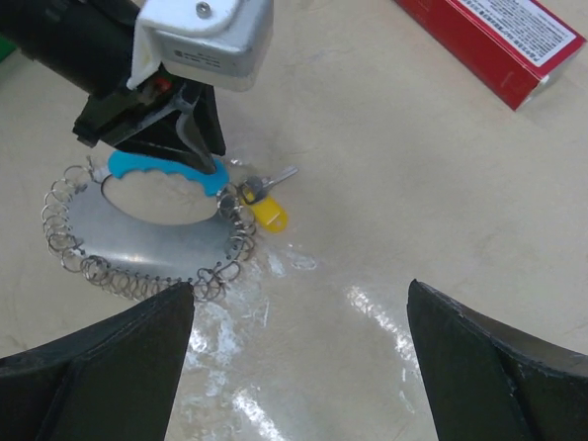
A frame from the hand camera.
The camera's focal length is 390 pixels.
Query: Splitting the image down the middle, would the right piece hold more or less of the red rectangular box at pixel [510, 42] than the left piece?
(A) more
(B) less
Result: (A) more
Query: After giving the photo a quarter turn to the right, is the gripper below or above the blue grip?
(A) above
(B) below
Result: (B) below
